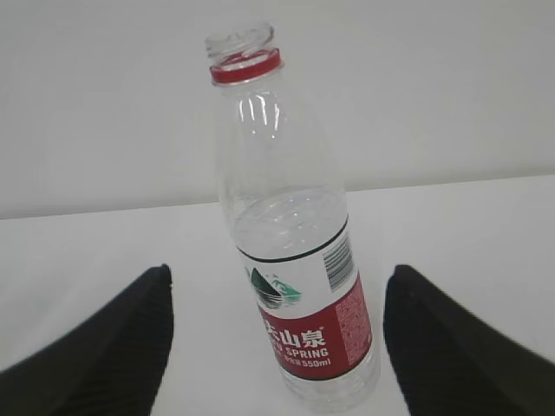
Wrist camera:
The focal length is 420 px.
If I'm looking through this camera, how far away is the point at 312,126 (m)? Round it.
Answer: 0.46 m
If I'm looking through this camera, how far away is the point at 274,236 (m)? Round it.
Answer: 0.20 m
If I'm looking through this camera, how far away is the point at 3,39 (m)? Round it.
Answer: 0.47 m
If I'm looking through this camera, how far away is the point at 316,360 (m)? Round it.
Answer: 0.23 m
